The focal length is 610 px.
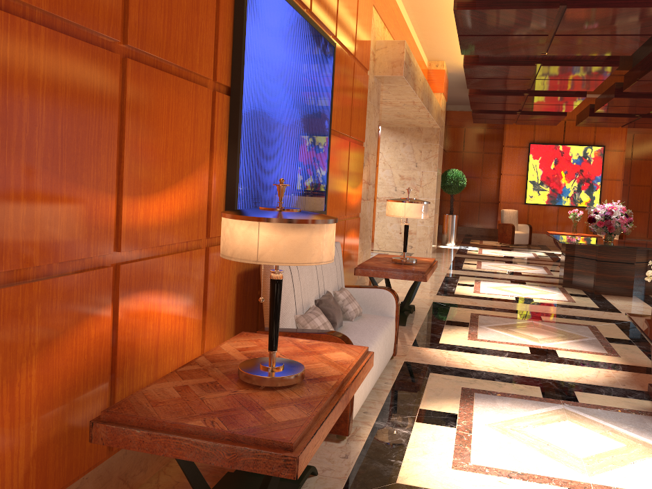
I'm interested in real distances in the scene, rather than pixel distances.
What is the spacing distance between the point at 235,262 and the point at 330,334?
27.4 inches

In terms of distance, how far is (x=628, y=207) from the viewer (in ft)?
61.3

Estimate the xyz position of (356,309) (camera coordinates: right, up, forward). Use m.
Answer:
(0.23, -0.48, 4.57)

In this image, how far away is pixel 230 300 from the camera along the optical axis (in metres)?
3.51

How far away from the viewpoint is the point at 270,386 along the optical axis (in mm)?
2405

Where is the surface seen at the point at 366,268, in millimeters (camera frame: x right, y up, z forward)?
(400, -237, 6123)

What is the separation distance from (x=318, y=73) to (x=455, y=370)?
254 centimetres

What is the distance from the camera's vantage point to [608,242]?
9.29 metres

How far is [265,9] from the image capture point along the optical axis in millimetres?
3523

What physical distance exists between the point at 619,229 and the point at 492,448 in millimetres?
7028

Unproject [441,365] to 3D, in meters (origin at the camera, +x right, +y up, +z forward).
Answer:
(0.93, -0.97, 4.95)

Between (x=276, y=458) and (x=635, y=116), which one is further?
(x=635, y=116)

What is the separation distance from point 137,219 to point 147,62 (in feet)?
2.13

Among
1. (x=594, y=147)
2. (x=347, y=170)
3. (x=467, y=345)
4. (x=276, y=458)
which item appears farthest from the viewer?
(x=594, y=147)

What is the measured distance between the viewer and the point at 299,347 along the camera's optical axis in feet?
9.83

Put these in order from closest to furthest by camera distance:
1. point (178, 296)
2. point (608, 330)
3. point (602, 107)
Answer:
point (178, 296)
point (608, 330)
point (602, 107)

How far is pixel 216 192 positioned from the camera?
3.21 meters

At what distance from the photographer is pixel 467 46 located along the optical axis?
7.85 meters

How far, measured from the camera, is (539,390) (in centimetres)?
445

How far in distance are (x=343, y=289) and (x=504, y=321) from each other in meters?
2.83

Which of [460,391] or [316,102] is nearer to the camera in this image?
[460,391]

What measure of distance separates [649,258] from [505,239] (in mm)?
7482

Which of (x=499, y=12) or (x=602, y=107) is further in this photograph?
(x=602, y=107)
